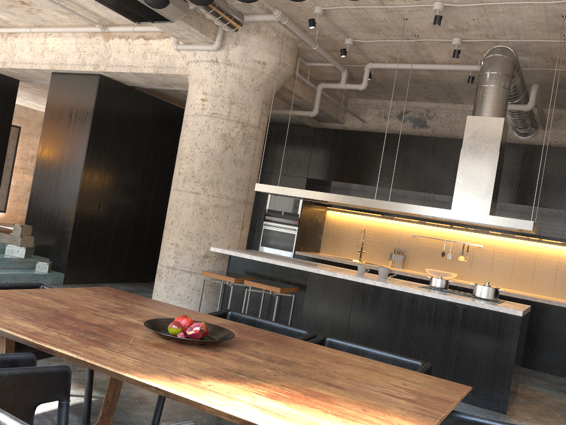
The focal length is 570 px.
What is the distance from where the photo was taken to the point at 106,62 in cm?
786

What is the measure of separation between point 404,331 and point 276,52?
362cm

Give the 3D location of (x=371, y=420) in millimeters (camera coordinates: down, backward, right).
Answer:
(720, -1954, 309)

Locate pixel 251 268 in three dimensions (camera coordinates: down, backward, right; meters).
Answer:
(0.68, -6.85, -0.38)

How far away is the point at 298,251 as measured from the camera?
9.29 meters

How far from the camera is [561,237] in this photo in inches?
329

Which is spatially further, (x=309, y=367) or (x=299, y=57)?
(x=299, y=57)

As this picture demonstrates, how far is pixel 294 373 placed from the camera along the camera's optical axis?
2.40m

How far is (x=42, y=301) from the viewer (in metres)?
3.01

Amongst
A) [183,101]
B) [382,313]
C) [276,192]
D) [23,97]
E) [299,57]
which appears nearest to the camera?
[382,313]

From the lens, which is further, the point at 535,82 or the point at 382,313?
the point at 535,82

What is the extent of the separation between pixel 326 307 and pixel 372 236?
3.96m

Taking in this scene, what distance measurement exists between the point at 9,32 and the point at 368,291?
276 inches

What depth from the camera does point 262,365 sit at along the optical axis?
245cm

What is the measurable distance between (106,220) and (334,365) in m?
6.62

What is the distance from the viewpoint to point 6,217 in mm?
16735

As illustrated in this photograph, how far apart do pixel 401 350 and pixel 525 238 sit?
4.08m

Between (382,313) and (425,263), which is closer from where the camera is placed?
(382,313)

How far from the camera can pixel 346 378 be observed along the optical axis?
247cm

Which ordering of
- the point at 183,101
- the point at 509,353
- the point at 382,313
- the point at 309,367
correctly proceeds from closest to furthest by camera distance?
1. the point at 309,367
2. the point at 509,353
3. the point at 382,313
4. the point at 183,101

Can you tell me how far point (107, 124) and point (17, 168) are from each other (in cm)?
1000

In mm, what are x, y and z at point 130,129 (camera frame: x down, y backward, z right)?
(-1277, -8735, -2342)

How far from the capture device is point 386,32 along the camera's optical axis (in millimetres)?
6641
